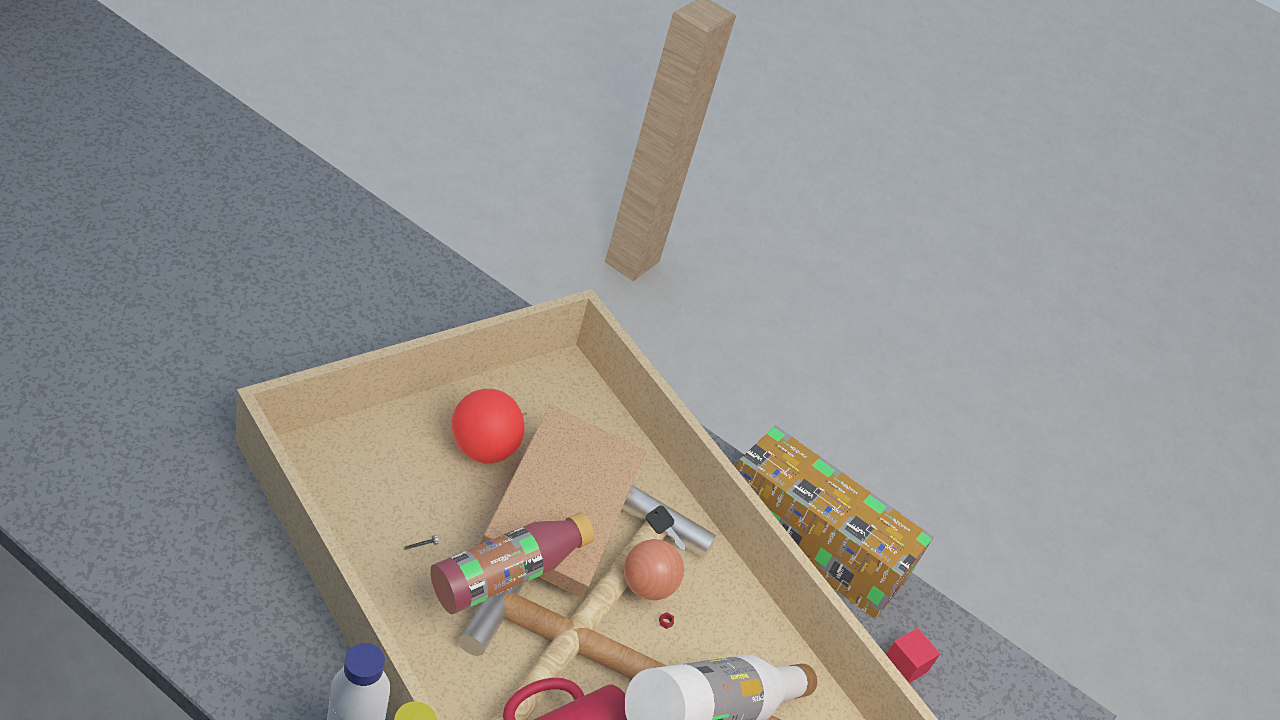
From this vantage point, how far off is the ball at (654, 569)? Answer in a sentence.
The ball at (654, 569) sits about 4.1 feet away.
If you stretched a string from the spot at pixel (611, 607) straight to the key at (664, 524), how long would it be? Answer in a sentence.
The distance is about 0.4 feet.
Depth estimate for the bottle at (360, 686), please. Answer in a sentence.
The depth is 3.4 feet.
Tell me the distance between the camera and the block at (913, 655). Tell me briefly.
Somewhere near 4.2 feet.
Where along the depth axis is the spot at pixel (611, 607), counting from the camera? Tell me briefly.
4.1 feet, roughly.
